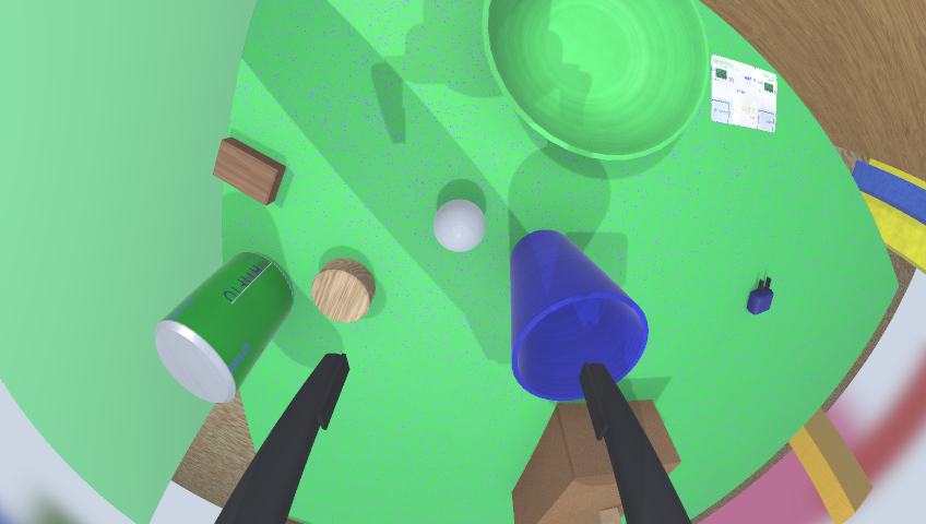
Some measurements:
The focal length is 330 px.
**How far in front of the tool tip does the block @ x=248, y=170 sit along the tool axis, ignoring sideways offset?**
around 0.116 meters

**Tell me the distance from the viewpoint to the can @ x=224, y=326.**
around 0.173 meters

**What is the depth gap between the gripper fingertips and the ball @ x=459, y=225, along the approach direction only?**
around 0.102 meters

**To get the tool pointing straight at the block @ x=248, y=170, which way do I go and by how much?**
0.158 meters left; 0.055 meters up

**How far do the fingertips need to slide left or right to match up with the plug @ x=760, y=298?**
0.303 meters right

**how much do i slide the jaws over and up or down so they're lined up on the ball @ x=459, y=225**
0.006 meters left; 0.016 meters up

**how do i move the hand so it points straight at the card @ x=743, y=94, left/right and up/down**
0.222 meters right; 0.128 meters up

